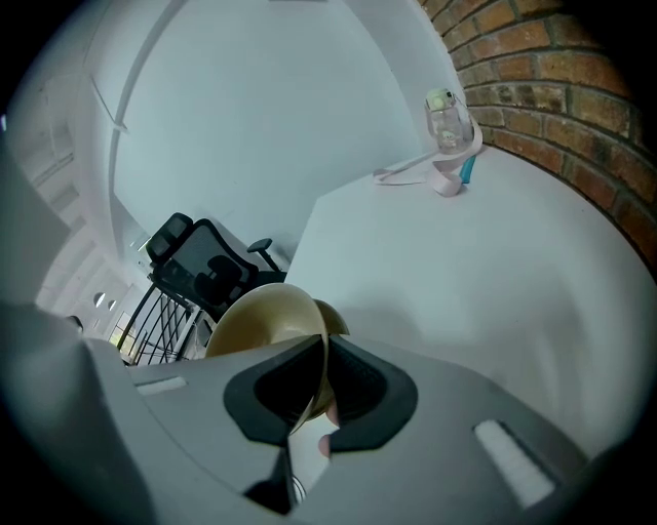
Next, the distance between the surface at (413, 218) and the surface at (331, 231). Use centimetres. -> 17.7 centimetres.
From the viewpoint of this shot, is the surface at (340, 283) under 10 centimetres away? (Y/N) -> N.
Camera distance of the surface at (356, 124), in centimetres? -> 47.2 centimetres.
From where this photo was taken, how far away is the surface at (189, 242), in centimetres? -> 80.4 centimetres.
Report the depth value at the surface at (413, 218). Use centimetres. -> 24.0 centimetres.
